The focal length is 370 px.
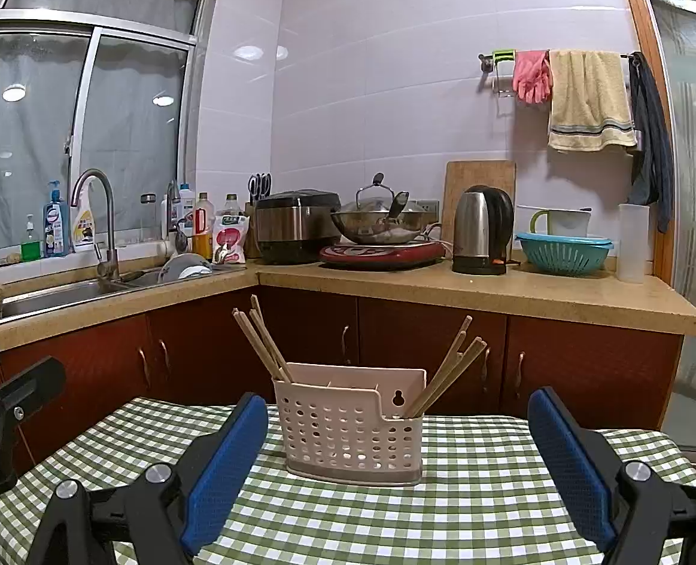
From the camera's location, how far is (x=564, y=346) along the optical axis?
612 mm

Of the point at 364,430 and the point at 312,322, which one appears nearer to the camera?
the point at 364,430

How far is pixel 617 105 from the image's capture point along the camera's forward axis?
31.20 inches

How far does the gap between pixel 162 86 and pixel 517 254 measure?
173.6 cm

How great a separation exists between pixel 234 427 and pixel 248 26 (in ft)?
6.670

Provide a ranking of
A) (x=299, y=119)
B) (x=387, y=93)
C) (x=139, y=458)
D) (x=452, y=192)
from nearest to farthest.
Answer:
(x=139, y=458), (x=452, y=192), (x=387, y=93), (x=299, y=119)

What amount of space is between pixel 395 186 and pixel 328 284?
0.654 meters

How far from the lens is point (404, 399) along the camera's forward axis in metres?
0.450

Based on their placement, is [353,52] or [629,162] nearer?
[629,162]

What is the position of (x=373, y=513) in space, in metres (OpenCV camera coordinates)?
(0.022, 0.271, 0.371)

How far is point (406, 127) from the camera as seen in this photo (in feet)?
4.380

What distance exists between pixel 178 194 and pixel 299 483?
3.958 feet

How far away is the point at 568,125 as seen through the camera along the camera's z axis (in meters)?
0.926

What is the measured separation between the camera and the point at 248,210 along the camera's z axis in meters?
1.403

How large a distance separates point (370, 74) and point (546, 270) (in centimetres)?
109.0

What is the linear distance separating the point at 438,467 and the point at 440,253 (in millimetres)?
794

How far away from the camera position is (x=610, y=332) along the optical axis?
1.812ft

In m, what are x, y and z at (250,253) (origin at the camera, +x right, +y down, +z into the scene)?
(-0.376, -0.111, 1.375)

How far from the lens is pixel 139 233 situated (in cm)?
142.1

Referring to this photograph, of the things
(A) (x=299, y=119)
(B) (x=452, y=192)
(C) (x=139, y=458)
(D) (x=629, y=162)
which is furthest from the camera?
(A) (x=299, y=119)

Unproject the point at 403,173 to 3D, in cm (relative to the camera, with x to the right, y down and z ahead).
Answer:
(20.6, -42.4, 137.1)

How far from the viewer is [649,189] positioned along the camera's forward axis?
0.778m

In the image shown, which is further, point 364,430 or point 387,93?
point 387,93
